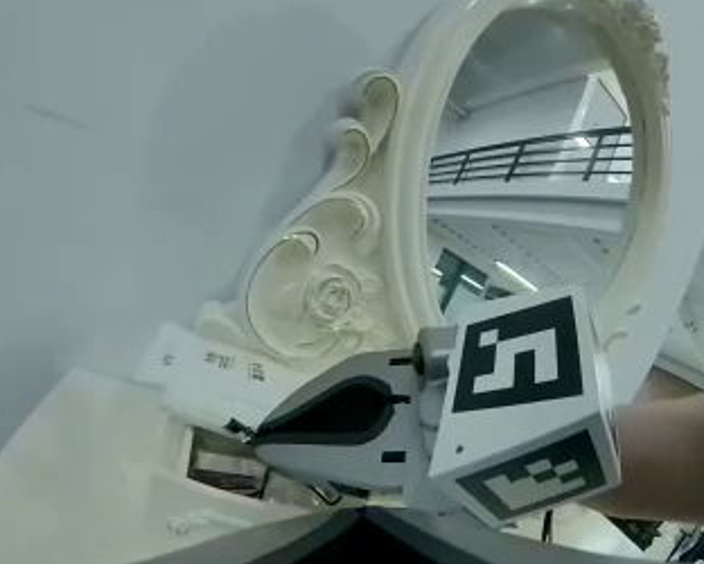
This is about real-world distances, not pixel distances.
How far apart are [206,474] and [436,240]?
0.36 metres

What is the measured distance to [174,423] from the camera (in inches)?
8.59

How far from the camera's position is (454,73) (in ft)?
1.18

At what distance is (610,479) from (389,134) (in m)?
0.34

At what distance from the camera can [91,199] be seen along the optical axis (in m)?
0.30

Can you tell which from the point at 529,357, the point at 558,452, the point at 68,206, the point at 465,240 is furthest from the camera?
the point at 465,240

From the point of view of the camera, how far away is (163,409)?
0.22 meters

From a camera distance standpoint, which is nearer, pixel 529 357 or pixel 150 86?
pixel 529 357

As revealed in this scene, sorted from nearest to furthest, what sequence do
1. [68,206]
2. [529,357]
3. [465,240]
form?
[529,357] < [68,206] < [465,240]

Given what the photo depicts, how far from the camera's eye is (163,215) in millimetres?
330

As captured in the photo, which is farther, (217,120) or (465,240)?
(465,240)

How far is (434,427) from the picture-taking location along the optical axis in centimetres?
15.0

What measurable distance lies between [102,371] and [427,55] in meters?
0.50

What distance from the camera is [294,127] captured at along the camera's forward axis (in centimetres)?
35.2

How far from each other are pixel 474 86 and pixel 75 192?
18.52 inches

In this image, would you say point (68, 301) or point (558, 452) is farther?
point (68, 301)

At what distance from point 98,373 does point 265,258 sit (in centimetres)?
24.2

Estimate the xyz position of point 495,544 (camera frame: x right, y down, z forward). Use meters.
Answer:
(0.036, 0.064, 0.065)

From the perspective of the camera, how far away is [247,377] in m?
0.29

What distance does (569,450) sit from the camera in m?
0.10

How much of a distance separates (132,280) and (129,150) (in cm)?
13.5

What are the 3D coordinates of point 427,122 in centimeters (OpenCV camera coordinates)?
(7.9, -17.2, 35.6)

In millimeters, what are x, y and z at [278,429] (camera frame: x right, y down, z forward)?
(-47, 92, 197)
